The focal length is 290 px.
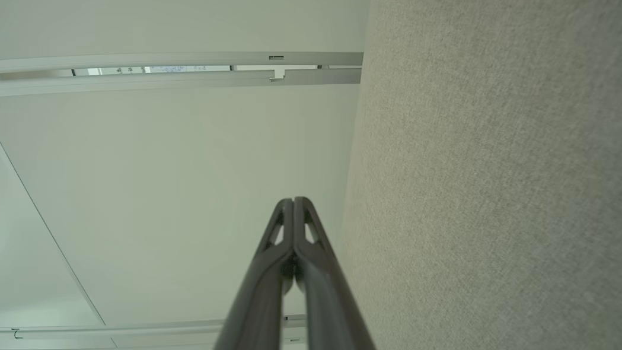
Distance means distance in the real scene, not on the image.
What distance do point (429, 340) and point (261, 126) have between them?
24.82 inches

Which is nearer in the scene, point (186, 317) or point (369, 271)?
point (369, 271)

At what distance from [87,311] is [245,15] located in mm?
1165

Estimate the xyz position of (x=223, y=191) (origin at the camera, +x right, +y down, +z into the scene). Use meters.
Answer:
(-0.264, 0.051, 0.851)

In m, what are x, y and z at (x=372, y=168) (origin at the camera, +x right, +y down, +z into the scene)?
(0.076, -0.008, 0.371)

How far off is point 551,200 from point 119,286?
121.1cm

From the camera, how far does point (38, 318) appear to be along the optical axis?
0.968 m

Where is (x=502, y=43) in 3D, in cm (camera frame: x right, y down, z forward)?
(10.6, -7.4, 17.1)

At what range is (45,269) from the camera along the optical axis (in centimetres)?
86.8

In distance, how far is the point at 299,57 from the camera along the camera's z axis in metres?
0.708

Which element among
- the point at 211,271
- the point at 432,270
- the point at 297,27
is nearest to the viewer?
the point at 432,270

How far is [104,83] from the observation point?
0.638m

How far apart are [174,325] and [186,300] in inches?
6.00

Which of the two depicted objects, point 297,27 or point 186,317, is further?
point 186,317

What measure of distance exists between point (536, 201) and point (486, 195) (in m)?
0.032

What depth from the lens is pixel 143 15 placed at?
60.5cm

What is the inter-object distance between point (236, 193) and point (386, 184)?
2.029ft

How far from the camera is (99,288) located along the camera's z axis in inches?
37.47

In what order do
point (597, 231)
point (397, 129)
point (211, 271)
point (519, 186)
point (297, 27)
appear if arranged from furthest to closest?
point (211, 271)
point (297, 27)
point (397, 129)
point (519, 186)
point (597, 231)

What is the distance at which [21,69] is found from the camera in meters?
0.598

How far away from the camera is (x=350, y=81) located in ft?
2.465

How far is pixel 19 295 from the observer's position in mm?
899

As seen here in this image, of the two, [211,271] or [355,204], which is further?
[211,271]
